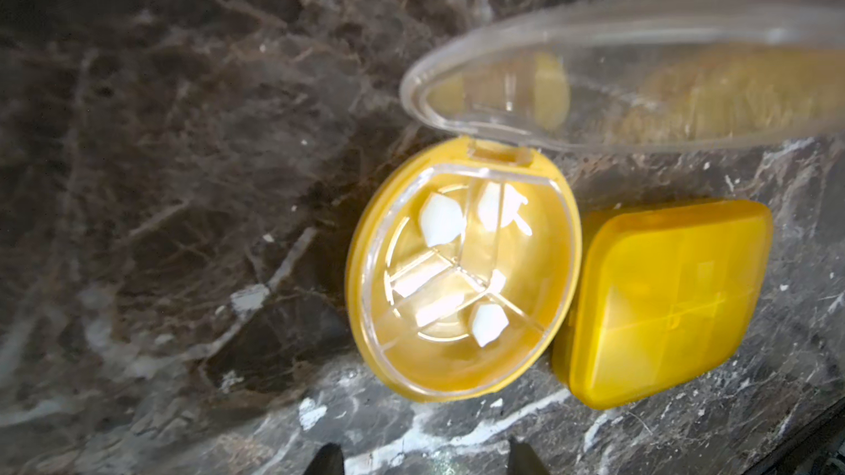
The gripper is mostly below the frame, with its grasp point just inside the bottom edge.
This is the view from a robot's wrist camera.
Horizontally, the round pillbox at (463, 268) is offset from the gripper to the right.
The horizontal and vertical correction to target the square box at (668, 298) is 0.088 meters right and 0.015 meters up.
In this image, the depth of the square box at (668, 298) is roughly 0.134 meters.
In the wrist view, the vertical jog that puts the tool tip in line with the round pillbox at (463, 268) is 0.035 meters up.
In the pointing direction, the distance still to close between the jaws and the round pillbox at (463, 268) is 0.035 meters.
